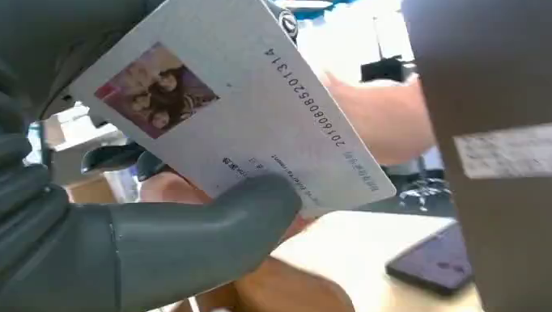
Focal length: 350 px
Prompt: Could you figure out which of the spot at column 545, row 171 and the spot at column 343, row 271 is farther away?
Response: spot at column 343, row 271

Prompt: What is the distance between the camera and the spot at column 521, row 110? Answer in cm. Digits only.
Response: 18.4

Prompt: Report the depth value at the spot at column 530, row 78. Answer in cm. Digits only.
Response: 17.5

